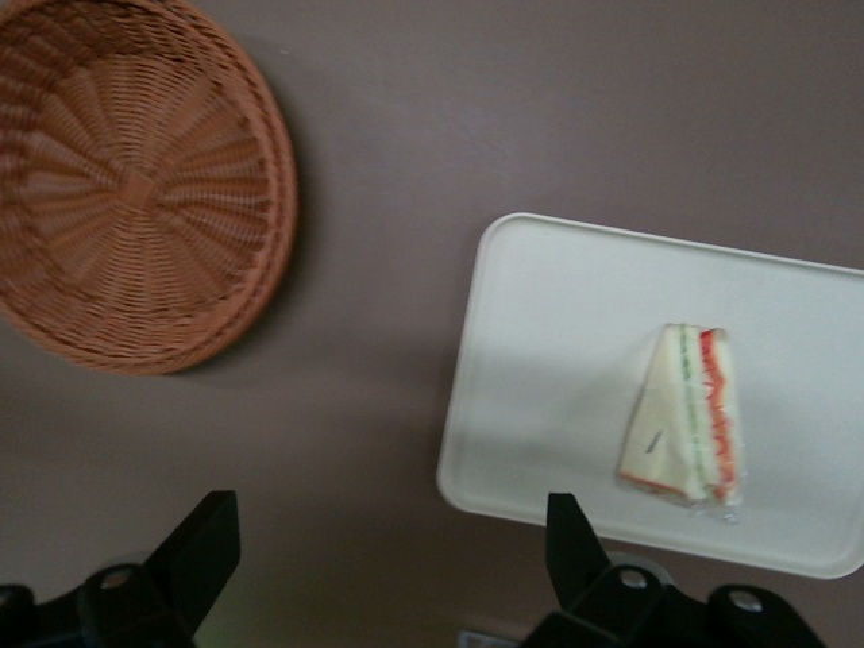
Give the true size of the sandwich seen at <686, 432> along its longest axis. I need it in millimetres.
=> The overall length of the sandwich seen at <686, 432> works out to 137 mm.
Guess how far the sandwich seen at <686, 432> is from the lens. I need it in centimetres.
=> The sandwich seen at <686, 432> lies at roughly 37.1 cm from the camera.
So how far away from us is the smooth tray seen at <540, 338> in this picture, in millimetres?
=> The smooth tray seen at <540, 338> sits 442 mm from the camera.
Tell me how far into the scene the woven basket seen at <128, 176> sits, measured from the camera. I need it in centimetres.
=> Measured from the camera, the woven basket seen at <128, 176> is 43.5 cm away.
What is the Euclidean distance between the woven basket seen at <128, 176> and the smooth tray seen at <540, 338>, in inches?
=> The actual distance between the woven basket seen at <128, 176> and the smooth tray seen at <540, 338> is close to 14.6 in.
